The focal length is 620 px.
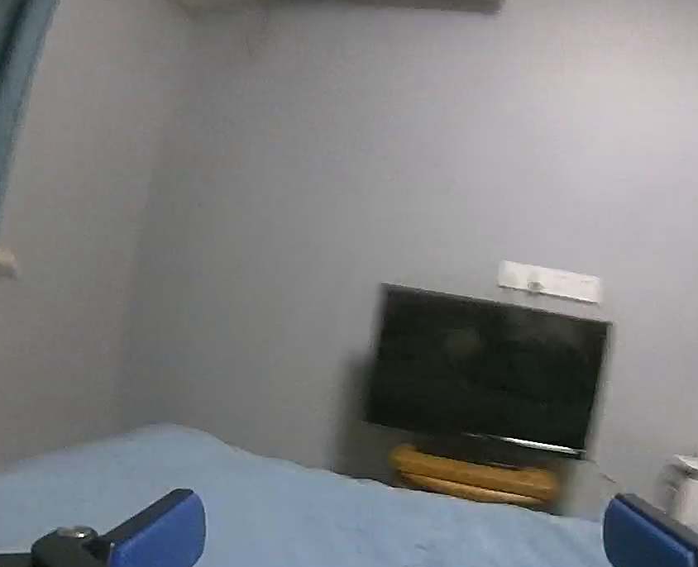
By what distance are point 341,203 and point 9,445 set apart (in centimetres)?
156.2

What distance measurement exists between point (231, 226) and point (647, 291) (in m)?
1.605

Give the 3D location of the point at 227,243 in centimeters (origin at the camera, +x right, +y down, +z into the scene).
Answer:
(-48.6, -16.6, 244.8)

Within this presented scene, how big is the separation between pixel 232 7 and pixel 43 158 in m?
1.107

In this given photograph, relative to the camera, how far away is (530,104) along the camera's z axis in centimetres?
219.5

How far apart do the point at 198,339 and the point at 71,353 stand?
0.528 meters

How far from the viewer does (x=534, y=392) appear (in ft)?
6.332

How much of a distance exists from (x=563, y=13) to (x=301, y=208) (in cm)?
130.5

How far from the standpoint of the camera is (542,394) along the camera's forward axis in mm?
1923

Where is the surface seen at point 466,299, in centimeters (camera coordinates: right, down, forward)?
(38.6, 5.1, 202.0)

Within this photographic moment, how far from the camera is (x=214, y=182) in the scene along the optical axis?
2491 millimetres

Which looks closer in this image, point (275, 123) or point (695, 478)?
point (695, 478)

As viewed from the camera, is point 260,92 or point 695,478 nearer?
point 695,478

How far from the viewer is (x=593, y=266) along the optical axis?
2.078 m

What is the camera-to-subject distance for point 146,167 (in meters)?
2.560

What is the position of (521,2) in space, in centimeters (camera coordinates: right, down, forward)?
(66.4, -115.0, 223.2)

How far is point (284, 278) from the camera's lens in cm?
236.9

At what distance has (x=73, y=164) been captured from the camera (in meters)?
2.162

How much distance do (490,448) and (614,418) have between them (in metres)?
0.477

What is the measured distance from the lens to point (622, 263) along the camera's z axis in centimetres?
205.3
